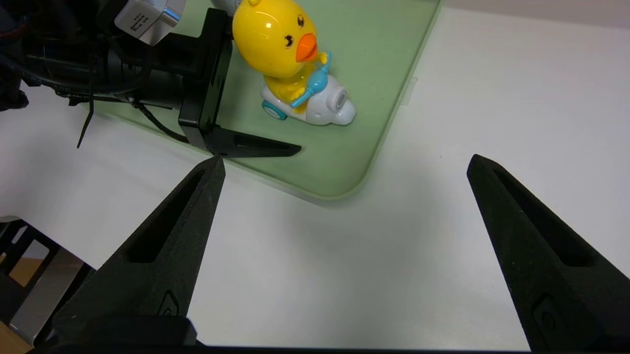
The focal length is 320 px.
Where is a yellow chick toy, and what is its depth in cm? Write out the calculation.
Position in the image: (274, 32)
Opposite edges: (250, 66), (308, 17)
Apparent size = √((308 − 250)² + (66 − 17)²) = 76 px
True size ≈ 5.3 cm
Distance = focal length × true size ÷ apparent size = 320 × 5.3 ÷ 76 = 22.3 cm
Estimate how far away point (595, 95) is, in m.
0.247
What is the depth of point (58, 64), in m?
0.226
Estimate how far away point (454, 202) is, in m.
0.246
